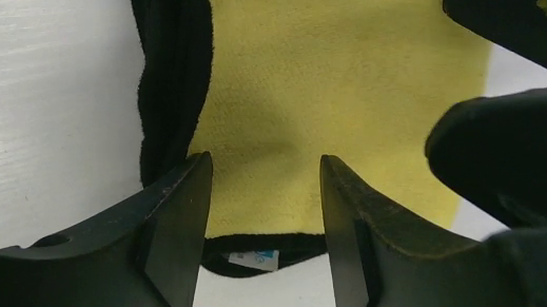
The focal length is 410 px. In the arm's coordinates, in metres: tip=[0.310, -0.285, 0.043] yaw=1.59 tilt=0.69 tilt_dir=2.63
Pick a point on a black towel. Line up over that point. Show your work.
Black towel: pixel (178, 16)
Spot straight below the gripper: (255, 151)
Offset right in the picture ≈ -0.027 m
Offset up in the picture ≈ 0.053 m
Picture right, in the arm's axes = (cos(yaw), sin(yaw)) = (cos(1.59), sin(1.59)) = (-0.019, 1.000)
Picture up, in the arm's axes = (-sin(yaw), cos(yaw)) = (-1.000, -0.019)
Move = offset right × picture right + offset up × picture up = -0.027 × (-0.019, 1.000) + 0.053 × (-1.000, -0.019) = (-0.052, -0.028) m
Goal = tip + move = (0.310, -0.285) + (-0.052, -0.028) = (0.258, -0.313) m
Distance to move = √((-0.052)² + (-0.028)²) = 0.059 m
Already lined up (within 0.02 m)? 0.059 ≥ 0.02, so no
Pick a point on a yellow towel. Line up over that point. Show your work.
Yellow towel: pixel (342, 37)
Spot straight below the gripper: (255, 151)
Offset right in the picture ≈ 0.036 m
Offset up in the picture ≈ 0.042 m
Picture right, in the arm's axes = (cos(yaw), sin(yaw)) = (cos(1.59), sin(1.59)) = (-0.019, 1.000)
Picture up, in the arm's axes = (-sin(yaw), cos(yaw)) = (-1.000, -0.019)
Move = offset right × picture right + offset up × picture up = 0.036 × (-0.019, 1.000) + 0.042 × (-1.000, -0.019) = (-0.043, 0.035) m
Goal = tip + move = (0.310, -0.285) + (-0.043, 0.035) = (0.267, -0.250) m
Distance to move = √((-0.043)² + 0.035²) = 0.055 m
Already lined up (within 0.02 m)? 0.055 ≥ 0.02, so no
